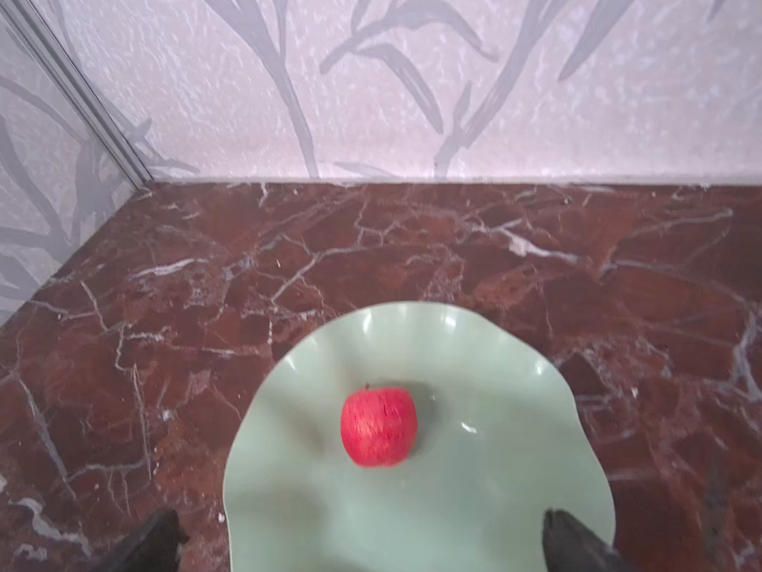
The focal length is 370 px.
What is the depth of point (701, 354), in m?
0.280
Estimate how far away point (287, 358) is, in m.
0.297
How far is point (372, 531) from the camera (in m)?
0.260
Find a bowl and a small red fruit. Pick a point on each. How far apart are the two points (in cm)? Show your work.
Bowl: pixel (404, 551), depth ≈ 24.8 cm
Small red fruit: pixel (378, 418), depth ≈ 25.4 cm
Offset in the image plane ≈ 8.4 cm
Depth offset = 25.4 − 24.8 = 0.6 cm
Straight-line distance = √(offset in the image plane² + depth offset²) = √(8.4² + 0.6²) = 8.4 cm
